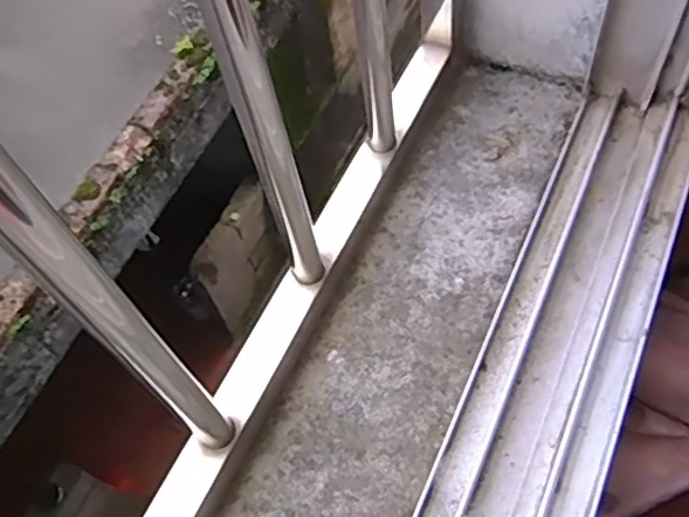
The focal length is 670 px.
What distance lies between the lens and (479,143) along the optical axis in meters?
0.500

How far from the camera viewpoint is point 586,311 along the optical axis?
392 mm

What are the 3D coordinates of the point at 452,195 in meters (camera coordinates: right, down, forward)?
(0.078, -0.044, 0.477)

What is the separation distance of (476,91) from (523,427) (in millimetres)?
282

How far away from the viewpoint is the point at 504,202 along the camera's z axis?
1.528 feet

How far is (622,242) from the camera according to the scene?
408 mm

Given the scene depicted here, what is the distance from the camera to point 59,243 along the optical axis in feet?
0.703

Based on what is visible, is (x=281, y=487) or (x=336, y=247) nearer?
(x=281, y=487)

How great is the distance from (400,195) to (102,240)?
2535 millimetres

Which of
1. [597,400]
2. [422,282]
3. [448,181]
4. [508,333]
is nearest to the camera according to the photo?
[597,400]

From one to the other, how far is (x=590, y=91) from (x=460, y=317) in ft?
0.672

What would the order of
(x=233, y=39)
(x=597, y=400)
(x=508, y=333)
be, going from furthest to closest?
(x=508, y=333)
(x=597, y=400)
(x=233, y=39)

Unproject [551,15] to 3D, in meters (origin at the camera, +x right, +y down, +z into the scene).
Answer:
(0.150, -0.174, 0.482)

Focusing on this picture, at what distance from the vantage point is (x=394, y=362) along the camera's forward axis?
413 mm

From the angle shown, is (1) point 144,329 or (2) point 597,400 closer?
(1) point 144,329

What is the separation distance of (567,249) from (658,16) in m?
0.161

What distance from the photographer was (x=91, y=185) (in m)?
2.773

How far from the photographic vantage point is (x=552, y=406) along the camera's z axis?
36.1 cm

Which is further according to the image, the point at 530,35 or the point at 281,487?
the point at 530,35

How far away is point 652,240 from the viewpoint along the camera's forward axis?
0.407 metres

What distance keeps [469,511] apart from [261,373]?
0.142 m

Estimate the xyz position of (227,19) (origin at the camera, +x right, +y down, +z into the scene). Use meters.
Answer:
(-0.043, -0.090, 0.263)

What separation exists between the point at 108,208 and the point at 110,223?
0.203 ft
